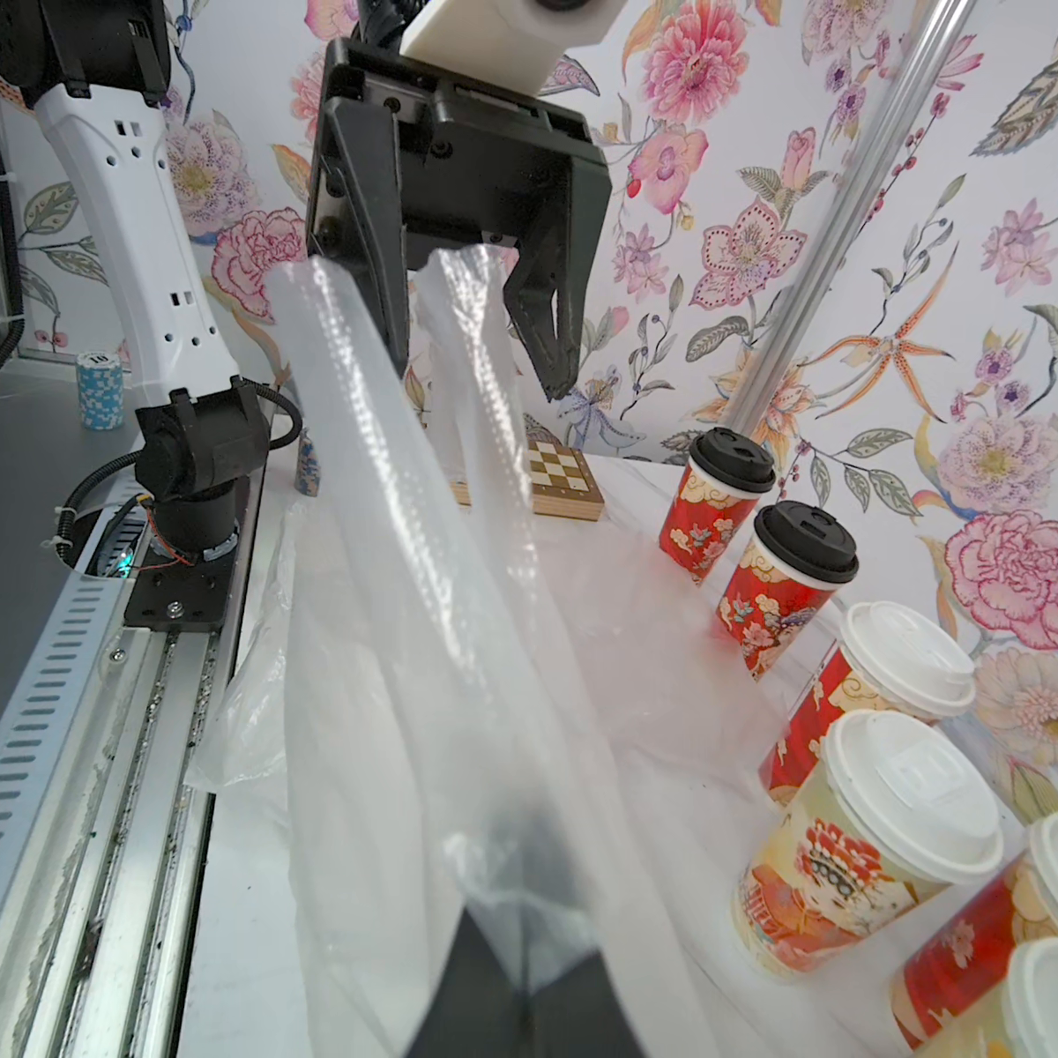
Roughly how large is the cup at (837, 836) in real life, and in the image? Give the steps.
True size ≈ 16.6 cm
Endpoints: (737, 890), (972, 766)
Apparent size = √((972 - 737)² + (890 - 766)²) = 266 px
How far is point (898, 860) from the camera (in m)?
0.30
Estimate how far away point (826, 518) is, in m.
0.53
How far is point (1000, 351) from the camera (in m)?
0.67
